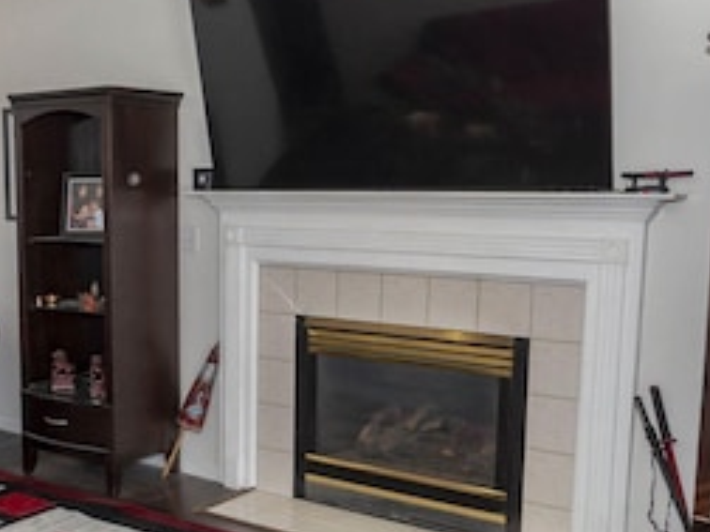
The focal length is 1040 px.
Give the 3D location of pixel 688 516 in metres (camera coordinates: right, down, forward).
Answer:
(1.09, 0.84, 3.64)

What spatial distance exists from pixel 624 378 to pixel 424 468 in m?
0.94

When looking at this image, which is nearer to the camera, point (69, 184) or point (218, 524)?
point (218, 524)

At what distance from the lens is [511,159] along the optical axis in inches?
152

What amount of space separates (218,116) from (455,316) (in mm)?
1340

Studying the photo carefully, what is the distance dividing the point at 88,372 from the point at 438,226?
1940 millimetres

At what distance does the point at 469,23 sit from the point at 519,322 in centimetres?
110

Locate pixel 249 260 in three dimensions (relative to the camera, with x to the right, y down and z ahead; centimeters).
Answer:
(-47, -2, 458)

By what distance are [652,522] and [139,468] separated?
7.79ft

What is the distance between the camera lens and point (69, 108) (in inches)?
177

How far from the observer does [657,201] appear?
3.60 meters

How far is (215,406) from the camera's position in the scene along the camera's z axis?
480 cm

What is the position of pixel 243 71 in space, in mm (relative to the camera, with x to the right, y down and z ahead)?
(-471, -803, 4354)

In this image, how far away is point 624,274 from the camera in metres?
3.75

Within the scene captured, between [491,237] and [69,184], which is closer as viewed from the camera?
[491,237]

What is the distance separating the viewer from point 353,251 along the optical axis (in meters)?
4.30

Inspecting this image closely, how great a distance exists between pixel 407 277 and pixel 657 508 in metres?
1.25

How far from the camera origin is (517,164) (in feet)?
12.7

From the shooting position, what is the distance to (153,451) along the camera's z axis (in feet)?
15.6

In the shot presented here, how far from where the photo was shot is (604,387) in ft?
12.5

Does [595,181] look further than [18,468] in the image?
No
